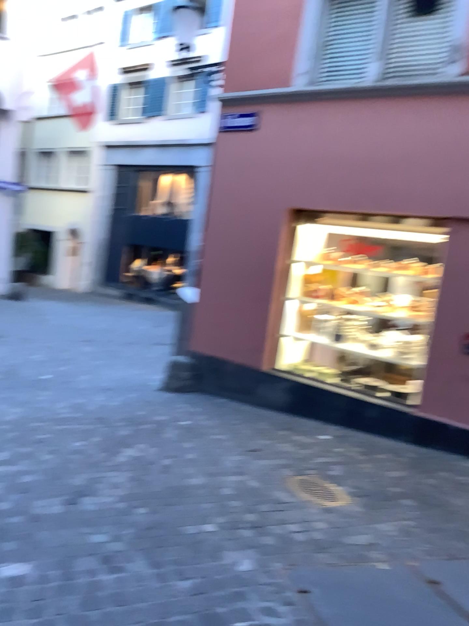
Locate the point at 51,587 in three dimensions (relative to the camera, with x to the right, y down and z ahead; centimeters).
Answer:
(-75, 115, 216)

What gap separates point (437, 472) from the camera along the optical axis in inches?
166

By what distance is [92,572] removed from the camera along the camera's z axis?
2283mm

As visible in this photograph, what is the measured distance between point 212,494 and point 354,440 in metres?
2.05

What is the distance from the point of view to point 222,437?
4543mm

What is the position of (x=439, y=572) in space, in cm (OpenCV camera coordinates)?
(102, 132, 261)

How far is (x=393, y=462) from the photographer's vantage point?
14.3 ft

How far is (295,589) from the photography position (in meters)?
2.33

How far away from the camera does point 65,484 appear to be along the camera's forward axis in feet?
10.5

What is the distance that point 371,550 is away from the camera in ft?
9.07

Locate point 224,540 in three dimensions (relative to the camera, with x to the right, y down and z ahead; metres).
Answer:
(-0.05, 1.20, 2.69)

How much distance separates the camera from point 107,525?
2721 millimetres

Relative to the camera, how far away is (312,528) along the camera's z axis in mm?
2947

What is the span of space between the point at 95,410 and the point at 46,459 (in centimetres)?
134
